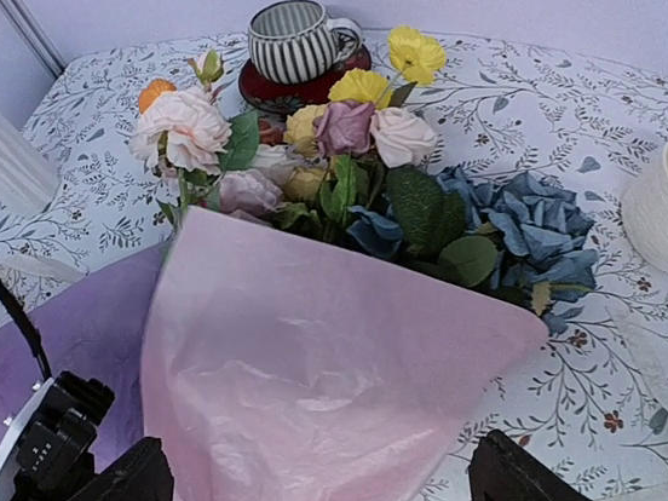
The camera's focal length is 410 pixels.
Which thirds line could the cream mug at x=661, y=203 reach without crossing the centre of the frame: left or right?
right

Would someone who claims the cream mug lies right of the image centre be mistaken?
no

